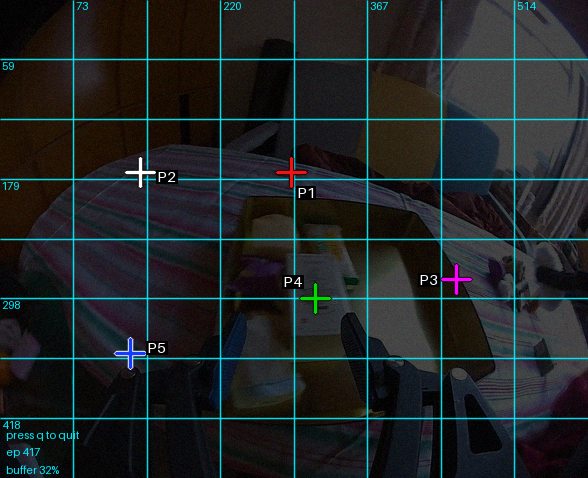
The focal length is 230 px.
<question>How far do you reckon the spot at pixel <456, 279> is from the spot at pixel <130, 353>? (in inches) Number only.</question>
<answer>15.4</answer>
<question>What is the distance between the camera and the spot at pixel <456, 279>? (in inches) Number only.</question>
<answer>9.2</answer>
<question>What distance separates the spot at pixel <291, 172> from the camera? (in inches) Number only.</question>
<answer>19.2</answer>
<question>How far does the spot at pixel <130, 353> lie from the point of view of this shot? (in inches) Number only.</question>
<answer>6.8</answer>
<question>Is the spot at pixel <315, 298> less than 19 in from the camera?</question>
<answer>Yes</answer>
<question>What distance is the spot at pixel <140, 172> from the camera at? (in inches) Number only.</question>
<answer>17.9</answer>
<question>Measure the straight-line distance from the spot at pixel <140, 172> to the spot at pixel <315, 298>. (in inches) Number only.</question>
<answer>21.7</answer>
